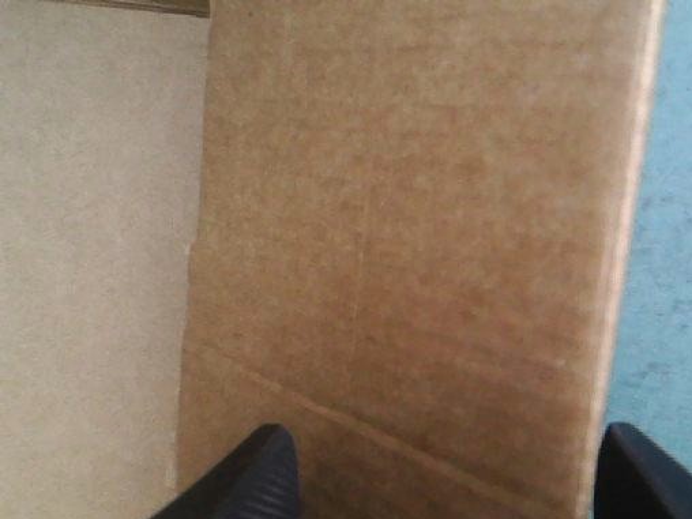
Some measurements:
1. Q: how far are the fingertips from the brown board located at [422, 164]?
Around 5.5 cm.
